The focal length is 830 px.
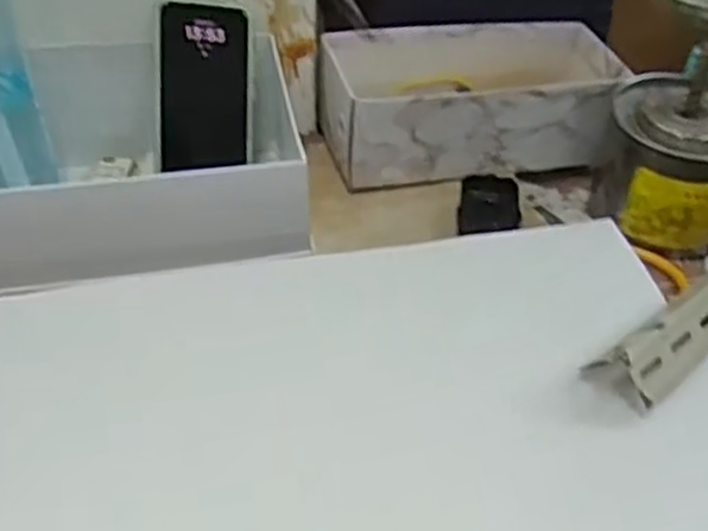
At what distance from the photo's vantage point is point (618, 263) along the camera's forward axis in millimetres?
571

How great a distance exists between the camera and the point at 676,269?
0.699 m

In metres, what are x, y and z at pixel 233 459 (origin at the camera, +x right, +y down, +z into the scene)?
(-0.074, 0.119, 0.515)

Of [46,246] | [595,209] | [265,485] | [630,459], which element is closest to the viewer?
[630,459]

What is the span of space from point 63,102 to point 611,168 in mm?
490

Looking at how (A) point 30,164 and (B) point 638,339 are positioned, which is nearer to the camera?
(B) point 638,339

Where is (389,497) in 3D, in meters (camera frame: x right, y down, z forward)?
(0.022, 0.142, 0.503)

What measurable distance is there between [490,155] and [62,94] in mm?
367

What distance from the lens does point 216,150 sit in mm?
728

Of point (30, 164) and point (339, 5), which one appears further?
point (339, 5)

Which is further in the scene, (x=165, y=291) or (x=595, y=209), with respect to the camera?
(x=595, y=209)

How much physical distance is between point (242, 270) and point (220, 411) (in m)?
0.092

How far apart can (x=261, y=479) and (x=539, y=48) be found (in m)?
0.545

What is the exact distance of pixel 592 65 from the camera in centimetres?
81.3

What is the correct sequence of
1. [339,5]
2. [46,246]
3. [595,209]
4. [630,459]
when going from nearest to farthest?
[630,459] → [46,246] → [595,209] → [339,5]

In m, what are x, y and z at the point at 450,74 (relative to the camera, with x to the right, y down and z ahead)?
(0.097, -0.190, 0.834)

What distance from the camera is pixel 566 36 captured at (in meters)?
0.839

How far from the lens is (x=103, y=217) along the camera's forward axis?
2.294 feet

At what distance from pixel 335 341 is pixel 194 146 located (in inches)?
10.32

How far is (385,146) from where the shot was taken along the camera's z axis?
2.380 feet

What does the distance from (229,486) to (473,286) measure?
0.201 m

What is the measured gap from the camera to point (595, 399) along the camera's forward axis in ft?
1.565

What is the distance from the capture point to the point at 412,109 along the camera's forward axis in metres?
0.707
